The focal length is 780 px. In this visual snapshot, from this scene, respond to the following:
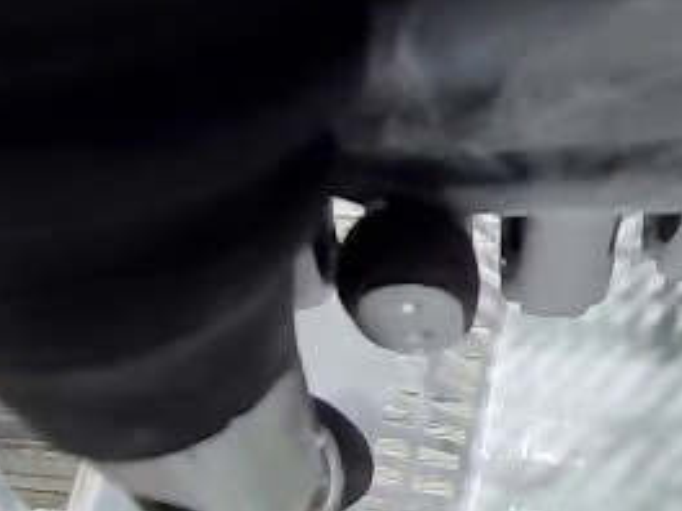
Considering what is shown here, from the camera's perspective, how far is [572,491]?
13.73 inches

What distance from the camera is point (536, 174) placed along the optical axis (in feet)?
0.252

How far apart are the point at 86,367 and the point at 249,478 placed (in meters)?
0.028

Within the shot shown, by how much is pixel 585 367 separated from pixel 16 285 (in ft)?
1.097

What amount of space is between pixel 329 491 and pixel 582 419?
27.7cm

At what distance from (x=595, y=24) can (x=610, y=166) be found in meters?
0.014

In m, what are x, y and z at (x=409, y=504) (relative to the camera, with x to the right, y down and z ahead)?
(0.028, 0.104, 0.315)

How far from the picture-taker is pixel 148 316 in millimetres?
71

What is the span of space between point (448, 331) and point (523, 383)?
291 mm

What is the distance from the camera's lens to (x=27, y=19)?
5.4 cm

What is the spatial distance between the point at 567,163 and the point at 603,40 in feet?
0.043

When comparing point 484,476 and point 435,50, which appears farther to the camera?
point 484,476

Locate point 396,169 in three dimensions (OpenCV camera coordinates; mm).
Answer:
(6, -9, 84)

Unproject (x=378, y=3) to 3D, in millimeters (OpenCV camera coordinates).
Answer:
(4, -22, 71)

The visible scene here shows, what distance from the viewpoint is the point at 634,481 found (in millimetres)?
339

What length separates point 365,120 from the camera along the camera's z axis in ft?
0.263

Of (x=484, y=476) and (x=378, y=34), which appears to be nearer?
(x=378, y=34)

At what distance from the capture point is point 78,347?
2.80 inches

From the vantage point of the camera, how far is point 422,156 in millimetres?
81

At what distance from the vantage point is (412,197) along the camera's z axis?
9.1 cm
